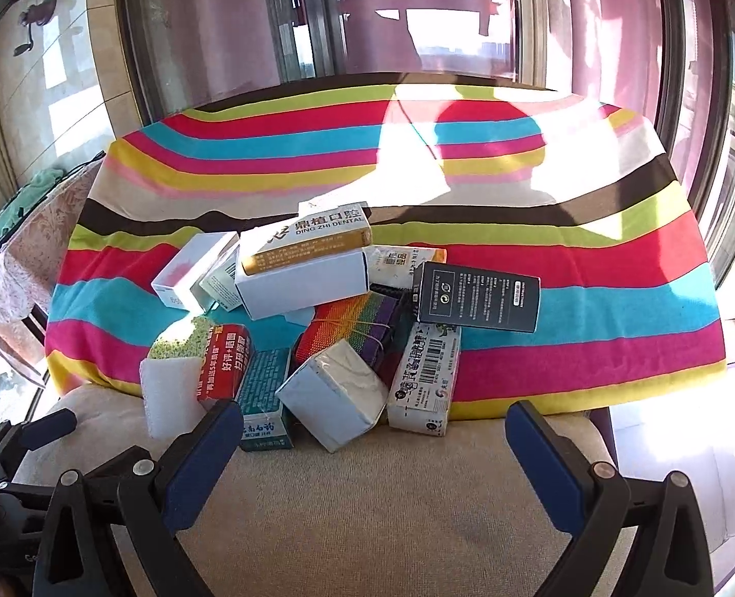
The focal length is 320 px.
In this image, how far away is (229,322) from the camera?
0.845ft

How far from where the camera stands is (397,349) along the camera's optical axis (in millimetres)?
200

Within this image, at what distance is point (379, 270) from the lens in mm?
244

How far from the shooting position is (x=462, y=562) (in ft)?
0.29

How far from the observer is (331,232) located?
17.6 centimetres

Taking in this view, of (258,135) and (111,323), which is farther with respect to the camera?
(258,135)

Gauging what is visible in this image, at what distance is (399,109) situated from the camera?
0.49m

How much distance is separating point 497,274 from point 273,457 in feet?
0.56

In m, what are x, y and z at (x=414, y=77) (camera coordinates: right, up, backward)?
(0.087, 0.427, -0.496)

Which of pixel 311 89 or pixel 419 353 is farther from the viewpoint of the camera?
pixel 311 89

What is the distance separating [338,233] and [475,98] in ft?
1.65

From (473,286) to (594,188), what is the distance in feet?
0.96

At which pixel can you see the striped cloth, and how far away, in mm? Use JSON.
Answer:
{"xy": [610, 273], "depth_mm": 255}

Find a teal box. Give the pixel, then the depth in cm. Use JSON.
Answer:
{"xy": [264, 397], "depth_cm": 15.6}

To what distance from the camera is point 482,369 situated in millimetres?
201

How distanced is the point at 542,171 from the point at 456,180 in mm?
130

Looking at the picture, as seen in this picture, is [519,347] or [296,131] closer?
[519,347]

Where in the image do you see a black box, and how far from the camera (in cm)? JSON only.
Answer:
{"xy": [478, 298], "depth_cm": 18.8}

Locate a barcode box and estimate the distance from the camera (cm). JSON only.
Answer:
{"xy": [425, 380], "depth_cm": 17.0}

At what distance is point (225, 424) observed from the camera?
0.287 ft

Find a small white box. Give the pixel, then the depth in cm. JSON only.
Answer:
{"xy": [336, 397], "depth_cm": 14.1}

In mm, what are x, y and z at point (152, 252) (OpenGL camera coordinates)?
(-249, 56, -302)
